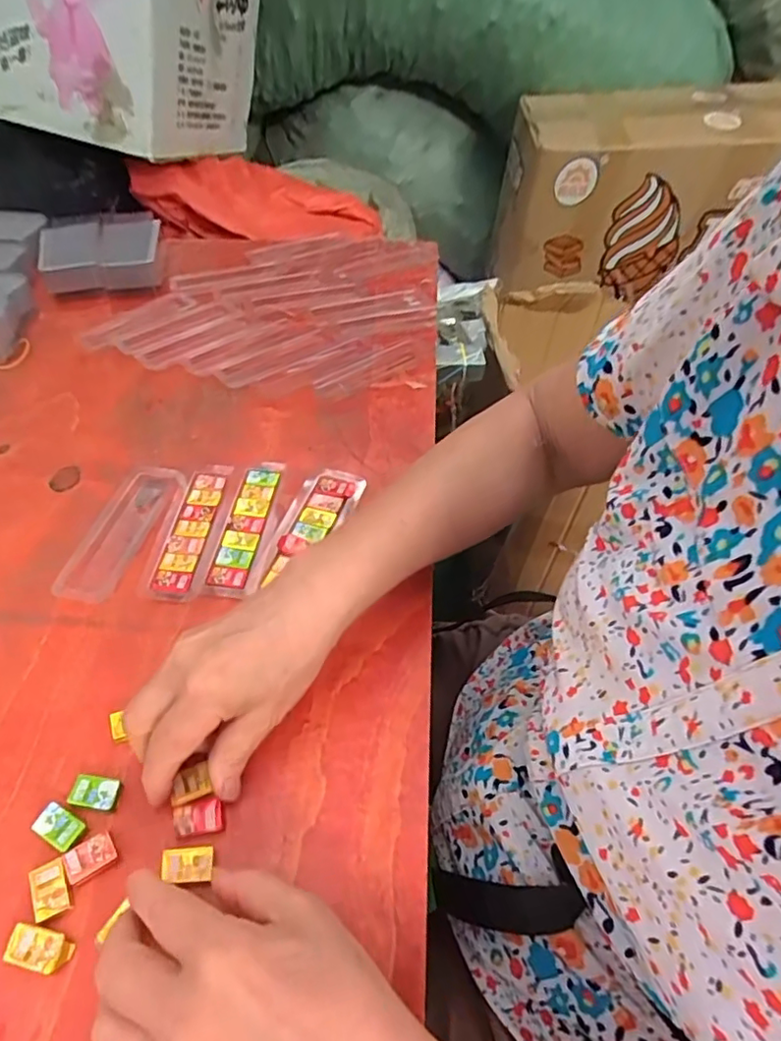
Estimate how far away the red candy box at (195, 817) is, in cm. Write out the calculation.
Opposite edges: (172, 822), (223, 812)
Physical size ≈ 2.8 cm
Size in pixels = √((223 − 172)² + (822 − 812)²) = 52 px
Focal length ≈ 560 px
Depth = focal length × physical size / size in pixels = 560 × 2.8 / 52 = 30.2 cm
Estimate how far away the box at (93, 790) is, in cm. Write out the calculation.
Opposite edges: (70, 789), (119, 797)
Physical size ≈ 2.7 cm
Size in pixels = √((119 − 70)² + (797 − 789)²) = 50 px
Depth = focal length × physical size / size in pixels = 560 × 2.7 / 50 = 30.2 cm
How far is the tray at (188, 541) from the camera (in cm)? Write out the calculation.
Opposite edges: (212, 467), (165, 598)
Physical size ≈ 10.6 cm
Size in pixels = √((212 − 165)² + (598 − 467)²) = 139 px
Depth = focal length × physical size / size in pixels = 560 × 10.6 / 139 = 42.7 cm
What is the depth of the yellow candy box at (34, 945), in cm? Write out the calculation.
Opposite edges: (7, 940), (72, 958)
Physical size ≈ 3.2 cm
Size in pixels = √((72 − 7)² + (958 − 940)²) = 67 px
Depth = focal length × physical size / size in pixels = 560 × 3.2 / 67 = 26.7 cm
